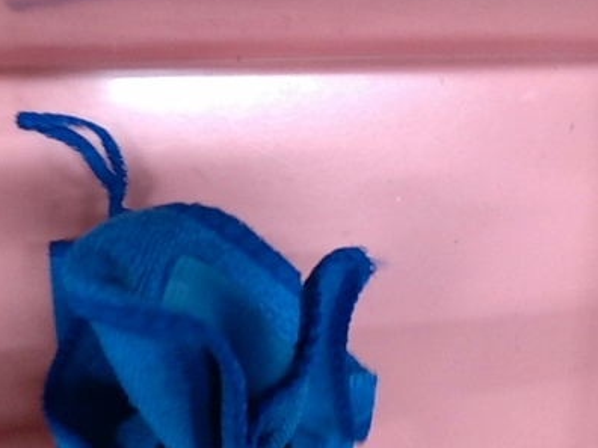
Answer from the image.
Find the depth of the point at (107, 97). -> 19.9 cm
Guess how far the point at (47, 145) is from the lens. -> 19.8 cm
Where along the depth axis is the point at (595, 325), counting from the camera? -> 24.8 cm
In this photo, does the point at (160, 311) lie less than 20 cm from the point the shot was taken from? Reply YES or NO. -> YES
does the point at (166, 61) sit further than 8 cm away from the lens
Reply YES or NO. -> YES
